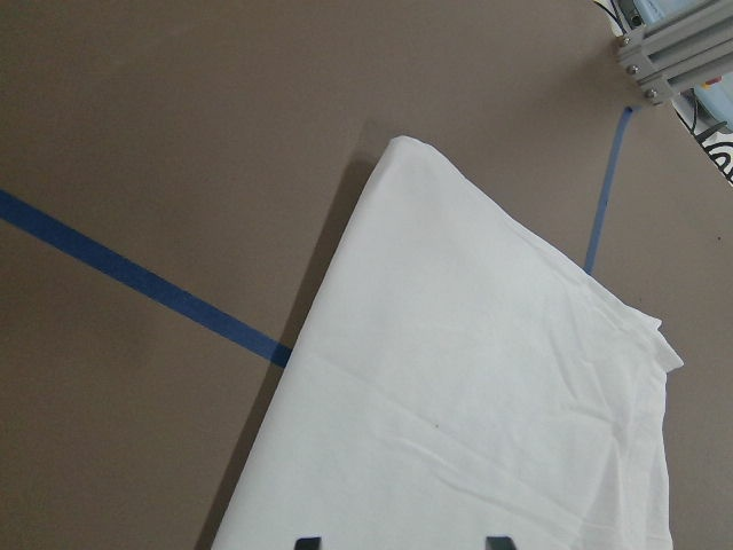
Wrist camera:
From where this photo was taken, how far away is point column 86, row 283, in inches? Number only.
8.6
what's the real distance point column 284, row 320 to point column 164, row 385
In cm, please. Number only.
6.4
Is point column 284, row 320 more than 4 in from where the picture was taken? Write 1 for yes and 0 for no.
1
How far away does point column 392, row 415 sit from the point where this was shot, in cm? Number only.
29.0
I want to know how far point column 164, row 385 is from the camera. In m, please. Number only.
0.229
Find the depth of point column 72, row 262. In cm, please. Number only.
21.7
